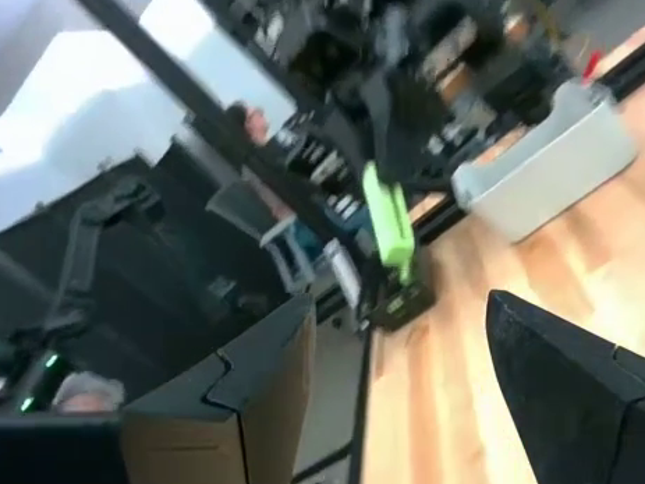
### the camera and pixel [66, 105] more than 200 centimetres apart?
Yes.

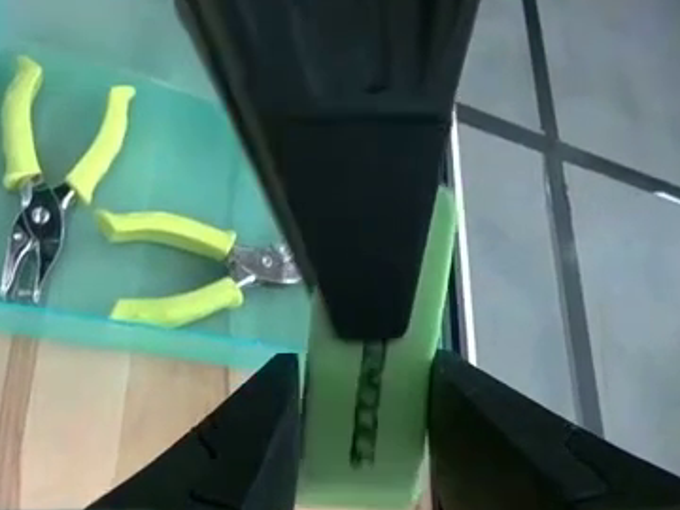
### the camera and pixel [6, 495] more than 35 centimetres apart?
No.

